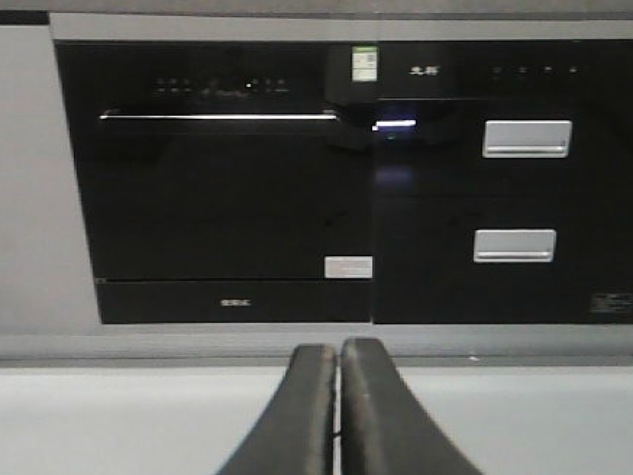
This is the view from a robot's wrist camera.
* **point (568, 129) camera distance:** 4.5 ft
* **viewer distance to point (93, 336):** 5.3 ft
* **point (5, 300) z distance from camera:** 5.1 ft
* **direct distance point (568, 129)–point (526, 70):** 0.5 ft
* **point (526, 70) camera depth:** 4.3 ft
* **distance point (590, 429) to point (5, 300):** 4.0 ft
